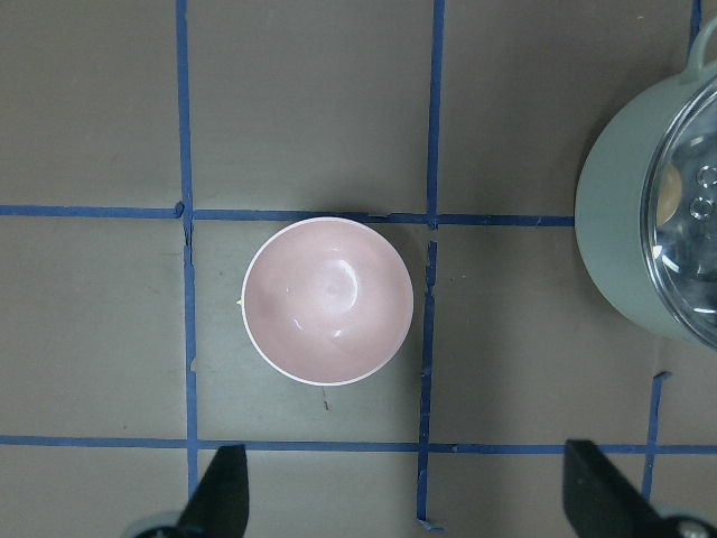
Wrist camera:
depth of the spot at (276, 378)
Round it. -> It's roughly 53 cm from the lens.
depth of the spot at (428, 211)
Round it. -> It's roughly 51 cm from the lens.
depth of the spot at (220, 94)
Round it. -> It's roughly 49 cm from the lens.
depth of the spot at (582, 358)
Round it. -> It's roughly 53 cm from the lens.
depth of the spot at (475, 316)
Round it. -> It's roughly 52 cm from the lens.
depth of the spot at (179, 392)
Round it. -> It's roughly 53 cm from the lens.
